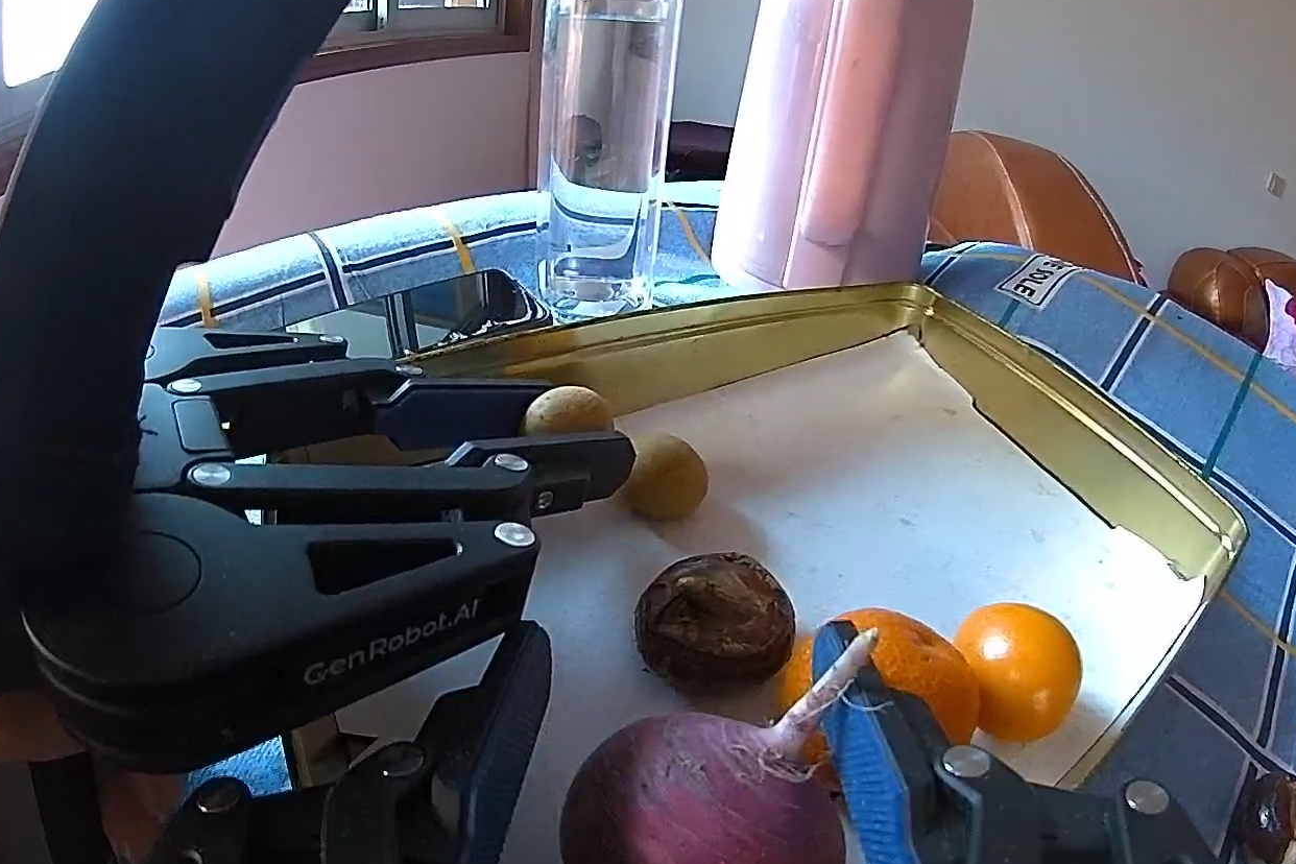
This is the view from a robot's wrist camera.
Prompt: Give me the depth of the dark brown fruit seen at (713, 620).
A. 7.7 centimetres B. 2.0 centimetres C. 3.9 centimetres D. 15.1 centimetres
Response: D

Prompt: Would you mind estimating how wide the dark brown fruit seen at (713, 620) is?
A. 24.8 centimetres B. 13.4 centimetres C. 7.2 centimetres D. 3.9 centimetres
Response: D

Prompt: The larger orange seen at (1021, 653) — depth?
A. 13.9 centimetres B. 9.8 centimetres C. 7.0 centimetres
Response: A

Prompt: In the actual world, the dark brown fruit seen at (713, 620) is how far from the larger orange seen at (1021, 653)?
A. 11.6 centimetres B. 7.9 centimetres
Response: B

